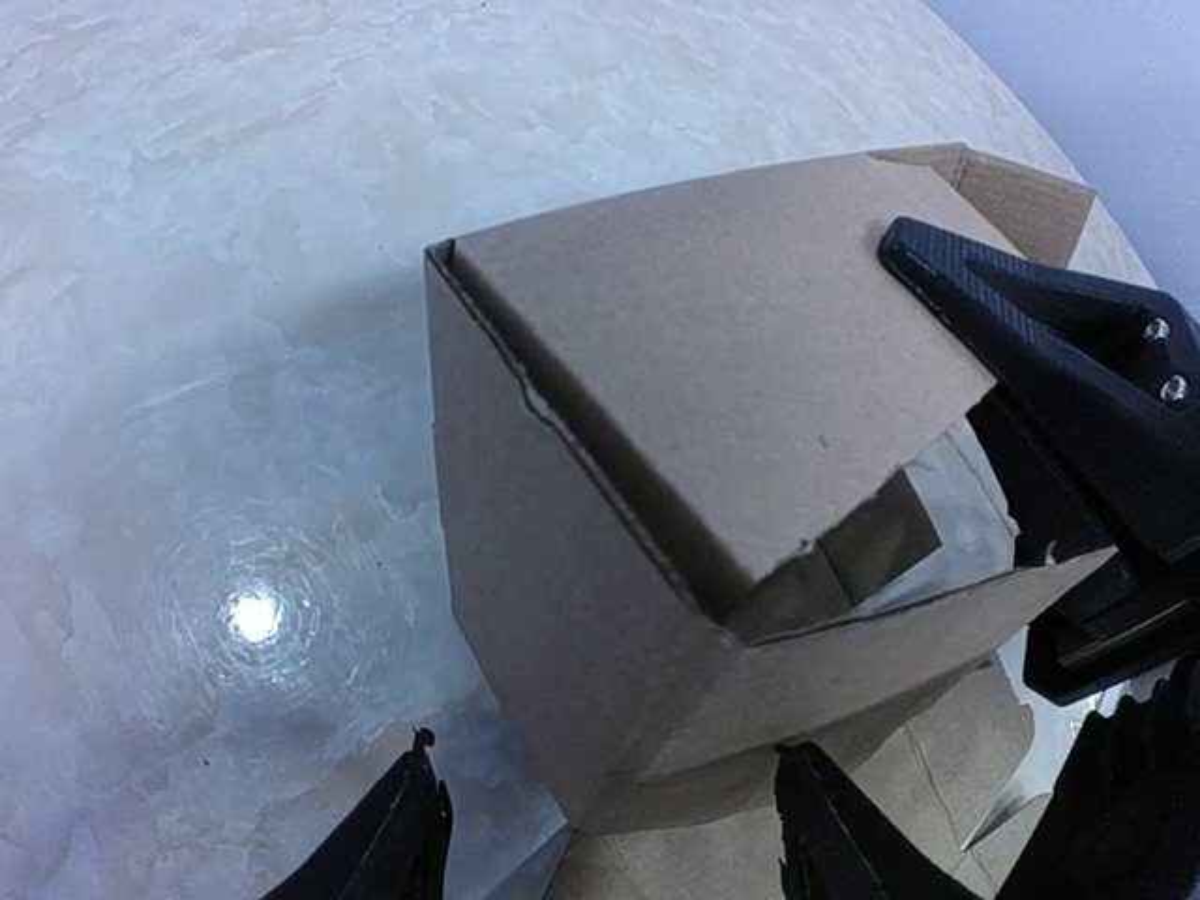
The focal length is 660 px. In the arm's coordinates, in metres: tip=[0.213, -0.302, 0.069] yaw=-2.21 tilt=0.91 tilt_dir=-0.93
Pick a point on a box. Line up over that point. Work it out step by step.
Box: at (685, 374)
Spot straight below the gripper: (520, 757)
Offset right in the image ≈ -0.004 m
Offset up in the image ≈ 0.048 m
Image right, in the arm's axes = (cos(yaw), sin(yaw)) = (cos(-2.21), sin(-2.21)) = (-0.597, -0.803)
Image up, in the arm's axes = (-sin(yaw), cos(yaw)) = (0.803, -0.597)
Move = offset right × image right + offset up × image up = -0.004 × (-0.597, -0.803) + 0.048 × (0.803, -0.597) = (0.041, -0.025) m
Target = tip + move = (0.213, -0.302) + (0.041, -0.025) = (0.254, -0.327) m
Distance to move = √(0.041² + (-0.025)²) = 0.048 m
Already lined up (within 0.02 m)? 0.048 ≥ 0.02, so no
